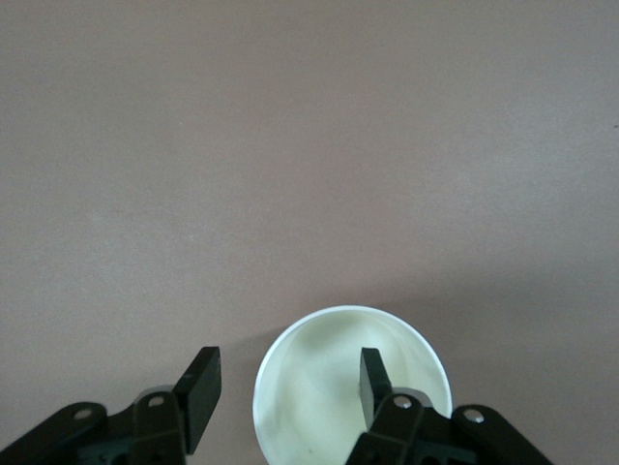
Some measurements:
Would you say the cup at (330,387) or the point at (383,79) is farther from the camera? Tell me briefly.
The point at (383,79) sits farther back.
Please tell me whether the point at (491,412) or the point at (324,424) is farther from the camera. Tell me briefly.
I think the point at (324,424).
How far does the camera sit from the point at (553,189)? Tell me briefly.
The depth is 23.8 centimeters.
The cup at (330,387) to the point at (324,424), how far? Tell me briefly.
Straight line: 1.9 centimeters.
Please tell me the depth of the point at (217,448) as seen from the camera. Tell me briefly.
About 22.0 centimeters.
